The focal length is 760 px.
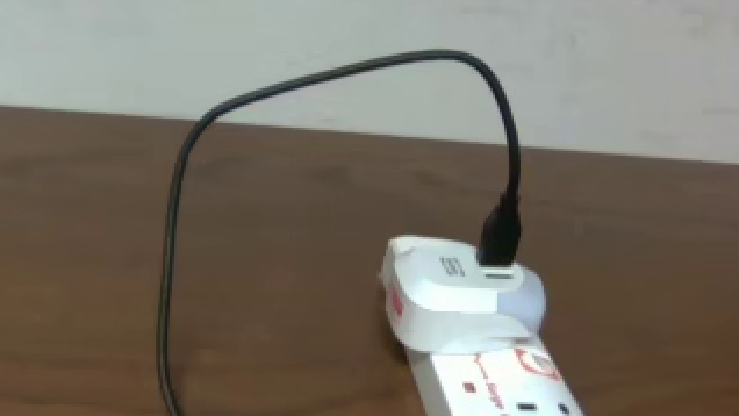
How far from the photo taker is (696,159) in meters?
0.702

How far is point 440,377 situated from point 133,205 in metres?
0.241

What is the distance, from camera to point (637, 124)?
677 mm

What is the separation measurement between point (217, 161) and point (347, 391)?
0.838ft

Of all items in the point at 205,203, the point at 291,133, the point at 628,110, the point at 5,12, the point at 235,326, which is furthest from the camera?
the point at 628,110

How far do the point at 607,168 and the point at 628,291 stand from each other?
191 mm

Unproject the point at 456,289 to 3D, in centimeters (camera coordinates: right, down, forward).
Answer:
(3.8, 3.7, 35.1)

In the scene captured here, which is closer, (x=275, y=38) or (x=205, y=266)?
(x=205, y=266)

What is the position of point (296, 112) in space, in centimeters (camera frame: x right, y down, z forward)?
(-6.1, -7.7, 61.5)

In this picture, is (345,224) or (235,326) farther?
(345,224)

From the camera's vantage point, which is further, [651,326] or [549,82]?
[549,82]

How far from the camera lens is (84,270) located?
0.403m

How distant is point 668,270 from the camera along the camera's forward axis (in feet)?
1.648

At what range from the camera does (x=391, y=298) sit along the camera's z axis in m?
0.375

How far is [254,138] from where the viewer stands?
1.952 ft

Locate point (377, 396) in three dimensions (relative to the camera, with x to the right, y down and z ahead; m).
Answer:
(0.003, 0.088, 0.352)

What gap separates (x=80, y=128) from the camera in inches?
22.29

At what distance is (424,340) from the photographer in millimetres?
354

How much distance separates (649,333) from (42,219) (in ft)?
1.178

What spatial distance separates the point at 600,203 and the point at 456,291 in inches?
10.45

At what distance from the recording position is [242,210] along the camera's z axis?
0.488 metres

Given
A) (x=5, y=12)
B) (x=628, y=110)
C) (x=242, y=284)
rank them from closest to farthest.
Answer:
1. (x=242, y=284)
2. (x=5, y=12)
3. (x=628, y=110)

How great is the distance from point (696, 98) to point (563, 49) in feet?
0.421
